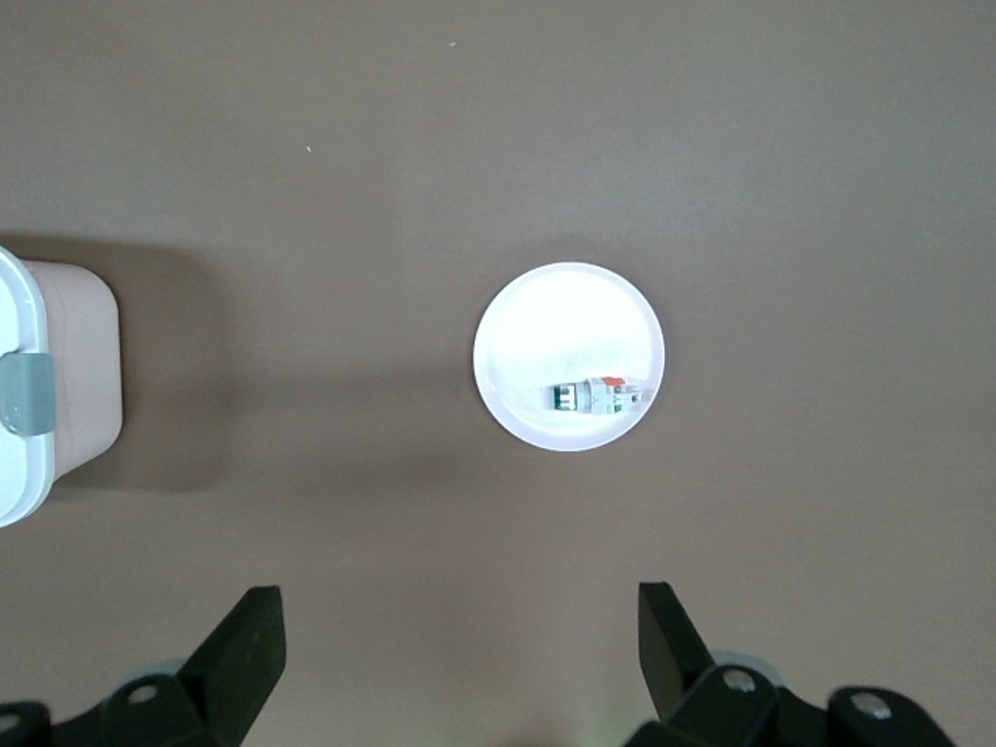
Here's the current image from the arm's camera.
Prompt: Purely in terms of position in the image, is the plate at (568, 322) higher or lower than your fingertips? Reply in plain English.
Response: The plate at (568, 322) is higher in the image.

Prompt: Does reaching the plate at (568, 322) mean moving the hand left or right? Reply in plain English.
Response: From the hand's current position, the plate at (568, 322) is to the right.

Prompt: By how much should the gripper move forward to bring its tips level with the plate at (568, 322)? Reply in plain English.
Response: To be level with the plate at (568, 322), the gripper must still advance 43.4 centimeters.

